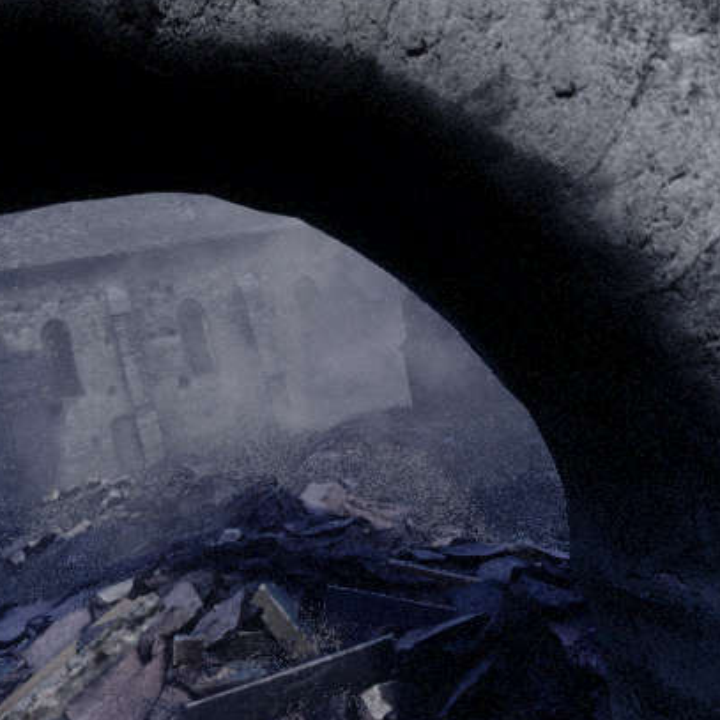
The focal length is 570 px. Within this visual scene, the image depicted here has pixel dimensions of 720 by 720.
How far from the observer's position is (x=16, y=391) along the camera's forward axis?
53.9ft

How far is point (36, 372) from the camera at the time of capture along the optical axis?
16686 millimetres

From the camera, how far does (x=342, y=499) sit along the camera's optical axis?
741 centimetres

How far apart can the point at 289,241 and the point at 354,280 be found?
2816 mm

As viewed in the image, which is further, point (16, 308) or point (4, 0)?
point (16, 308)

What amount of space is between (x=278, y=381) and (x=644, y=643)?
674 inches

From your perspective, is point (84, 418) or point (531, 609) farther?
point (84, 418)

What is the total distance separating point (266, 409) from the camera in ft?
63.1

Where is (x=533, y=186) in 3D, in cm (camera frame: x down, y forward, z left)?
(-32, 112, -31)

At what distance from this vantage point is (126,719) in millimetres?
3570

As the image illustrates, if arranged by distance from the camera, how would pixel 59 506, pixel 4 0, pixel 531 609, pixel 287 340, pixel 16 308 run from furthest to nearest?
1. pixel 287 340
2. pixel 16 308
3. pixel 59 506
4. pixel 531 609
5. pixel 4 0

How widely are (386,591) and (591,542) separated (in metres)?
2.85

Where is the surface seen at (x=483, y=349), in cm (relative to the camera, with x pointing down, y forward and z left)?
(-3, 192, -39)

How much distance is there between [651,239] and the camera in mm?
1138

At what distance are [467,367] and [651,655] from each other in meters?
11.7

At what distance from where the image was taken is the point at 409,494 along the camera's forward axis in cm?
803

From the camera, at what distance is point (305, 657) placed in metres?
3.80

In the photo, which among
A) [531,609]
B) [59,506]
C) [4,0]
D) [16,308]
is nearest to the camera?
[4,0]

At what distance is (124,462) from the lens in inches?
691

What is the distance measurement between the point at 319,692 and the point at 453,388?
33.7 ft

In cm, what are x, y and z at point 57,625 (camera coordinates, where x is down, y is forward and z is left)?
(240, 474, 275)

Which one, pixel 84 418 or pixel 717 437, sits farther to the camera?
pixel 84 418

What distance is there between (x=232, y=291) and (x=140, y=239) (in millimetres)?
3511
